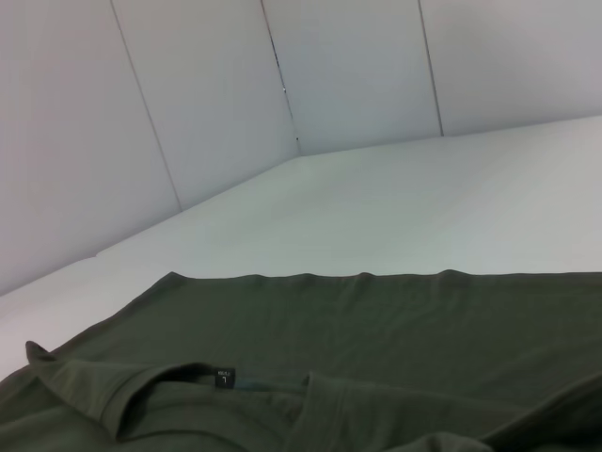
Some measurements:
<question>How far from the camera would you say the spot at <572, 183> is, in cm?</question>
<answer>Around 68 cm.</answer>
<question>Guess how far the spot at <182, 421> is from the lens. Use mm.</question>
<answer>I'd estimate 398 mm.</answer>
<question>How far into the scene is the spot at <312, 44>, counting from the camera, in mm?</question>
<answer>1255 mm from the camera.</answer>
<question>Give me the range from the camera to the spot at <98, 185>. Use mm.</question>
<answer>Somewhere near 1012 mm.</answer>
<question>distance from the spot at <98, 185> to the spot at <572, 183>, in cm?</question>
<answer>It's about 76 cm.</answer>
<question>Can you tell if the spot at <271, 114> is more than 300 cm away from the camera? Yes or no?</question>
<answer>no</answer>
